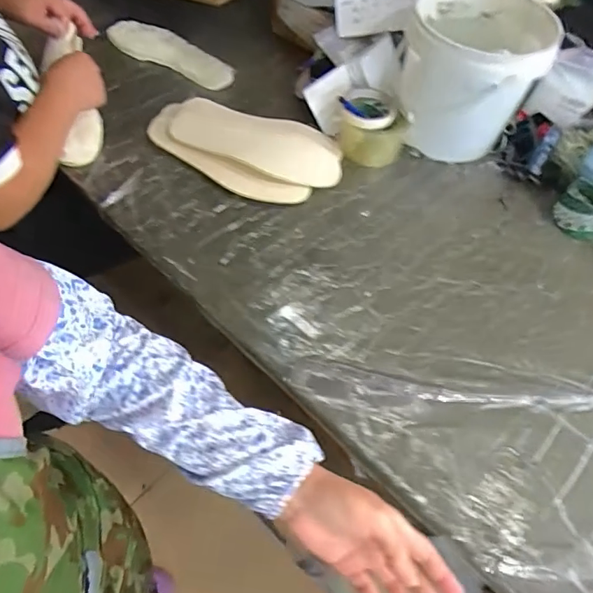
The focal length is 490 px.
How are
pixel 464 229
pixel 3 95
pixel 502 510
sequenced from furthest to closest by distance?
pixel 464 229 > pixel 3 95 > pixel 502 510

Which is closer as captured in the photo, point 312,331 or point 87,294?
point 87,294

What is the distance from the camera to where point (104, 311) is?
0.38 meters

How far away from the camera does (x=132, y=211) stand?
69.4 centimetres

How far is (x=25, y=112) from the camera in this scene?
2.154ft

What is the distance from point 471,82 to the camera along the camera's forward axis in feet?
2.20

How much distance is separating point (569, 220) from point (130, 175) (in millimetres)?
668

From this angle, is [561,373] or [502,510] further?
[561,373]

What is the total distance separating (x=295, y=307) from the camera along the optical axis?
25.13 inches

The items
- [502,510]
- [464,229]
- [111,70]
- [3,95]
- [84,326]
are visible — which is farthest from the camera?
[111,70]

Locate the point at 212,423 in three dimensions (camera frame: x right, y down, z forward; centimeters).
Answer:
(-6.6, 10.0, 38.7)

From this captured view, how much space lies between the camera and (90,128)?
748 mm

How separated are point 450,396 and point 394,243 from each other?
0.23 metres

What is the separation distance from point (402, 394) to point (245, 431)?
261mm

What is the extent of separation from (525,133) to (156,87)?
64.0cm

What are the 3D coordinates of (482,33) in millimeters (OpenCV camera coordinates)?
(306, -433, 809)

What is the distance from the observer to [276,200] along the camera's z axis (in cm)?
73.1

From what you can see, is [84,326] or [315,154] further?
[315,154]

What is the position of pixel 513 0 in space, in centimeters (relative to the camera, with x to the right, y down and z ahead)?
(32.5, -44.5, 73.8)

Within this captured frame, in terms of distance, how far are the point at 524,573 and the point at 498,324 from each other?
0.29 m

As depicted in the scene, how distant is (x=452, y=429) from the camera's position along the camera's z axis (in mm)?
575

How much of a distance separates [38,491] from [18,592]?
5.1cm

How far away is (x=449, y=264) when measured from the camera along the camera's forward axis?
0.70 metres
